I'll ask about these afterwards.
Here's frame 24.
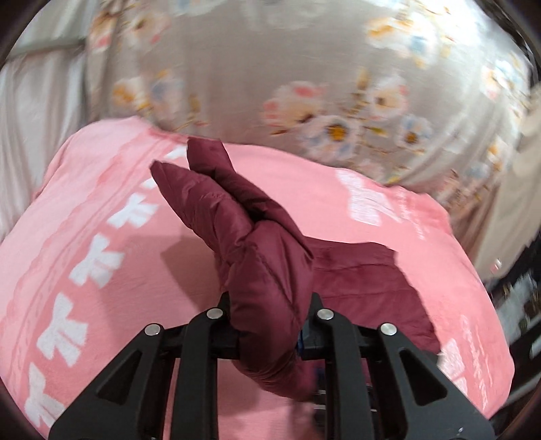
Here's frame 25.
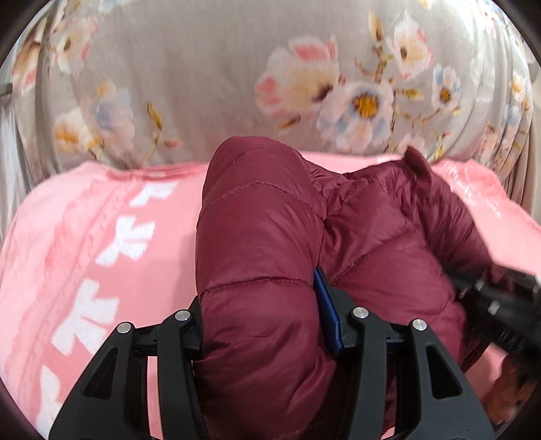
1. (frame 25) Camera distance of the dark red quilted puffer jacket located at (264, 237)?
103 mm.
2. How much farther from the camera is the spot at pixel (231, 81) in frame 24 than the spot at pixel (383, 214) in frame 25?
354 mm.
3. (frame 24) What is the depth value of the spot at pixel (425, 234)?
587 mm.
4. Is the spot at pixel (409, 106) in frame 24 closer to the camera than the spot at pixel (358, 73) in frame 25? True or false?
False.
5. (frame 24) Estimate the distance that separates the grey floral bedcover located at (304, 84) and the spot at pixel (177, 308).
614 mm.
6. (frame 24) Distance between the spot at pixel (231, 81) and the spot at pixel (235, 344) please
625 mm.
